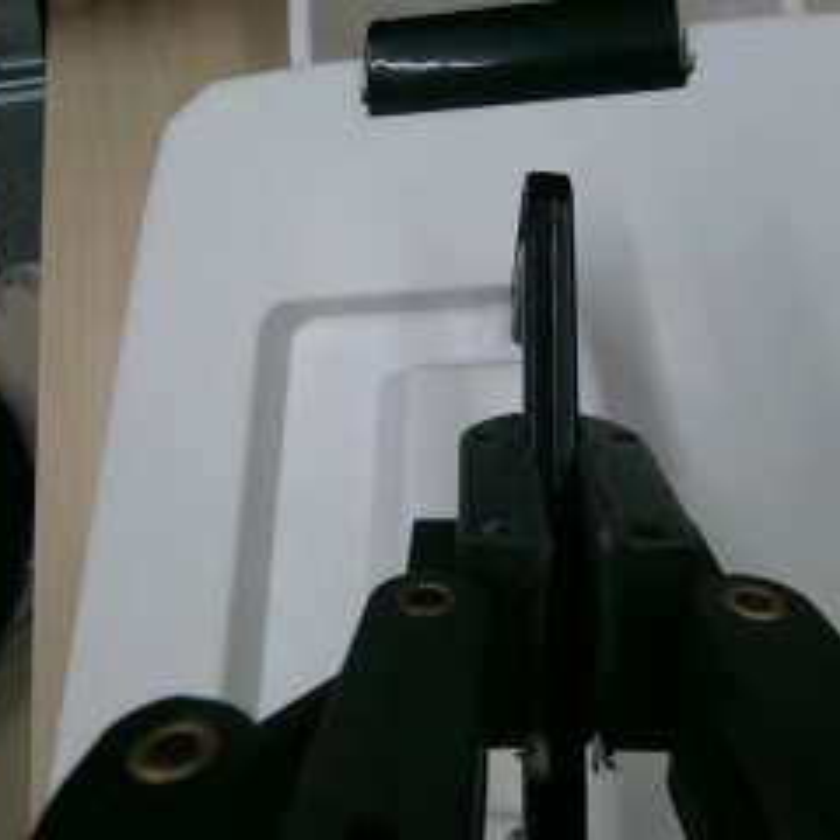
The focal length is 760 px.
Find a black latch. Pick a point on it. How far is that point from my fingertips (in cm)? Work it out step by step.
Where the fingertips would meet: pixel (528, 464), depth ≈ 11.2 cm
Black latch: pixel (544, 50), depth ≈ 15.1 cm
Ahead = object depth - fingertip depth = 15.1 - 11.2 = 3.9 cm
Right of the fingertips ≈ 0.6 cm
Down from the fingertips ≈ -8.0 cm
Total distance = √(ahead² + right² + down²) = √(3.9² + 0.6² + (-8.0)²) = 8.9 cm
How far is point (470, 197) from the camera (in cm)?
15.3
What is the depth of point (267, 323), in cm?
15.5
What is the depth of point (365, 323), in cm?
15.4
